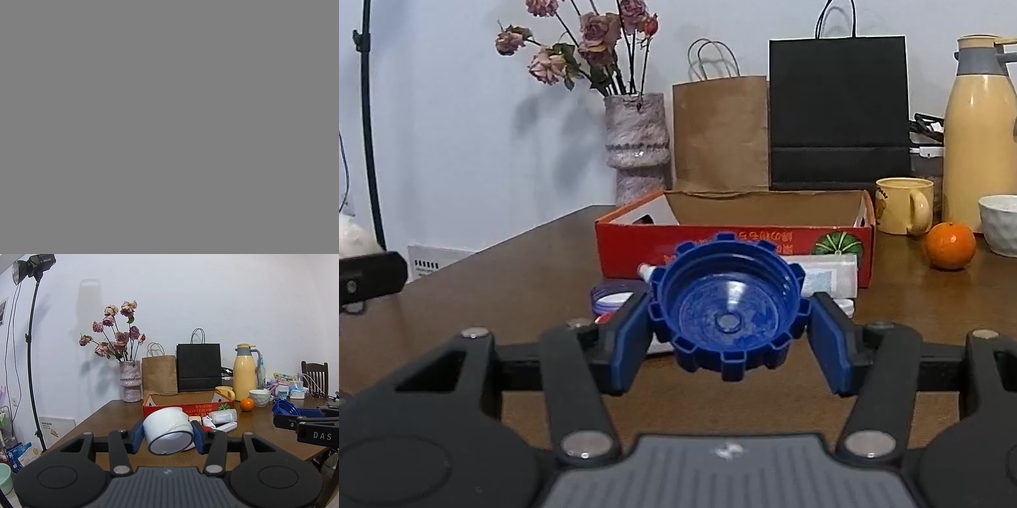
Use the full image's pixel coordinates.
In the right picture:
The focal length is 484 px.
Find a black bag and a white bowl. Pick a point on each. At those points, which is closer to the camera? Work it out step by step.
Black bag: pixel (839, 110), depth ≈ 84.4 cm
White bowl: pixel (1016, 224), depth ≈ 54.4 cm
Comparison: 54.4 < 84.4
Answer: white bowl
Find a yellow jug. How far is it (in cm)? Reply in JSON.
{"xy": [986, 129], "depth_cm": 66.1}
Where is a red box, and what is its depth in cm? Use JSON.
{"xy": [643, 249], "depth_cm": 56.7}
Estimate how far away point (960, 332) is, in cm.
38.9
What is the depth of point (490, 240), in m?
1.231
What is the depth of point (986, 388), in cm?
6.8
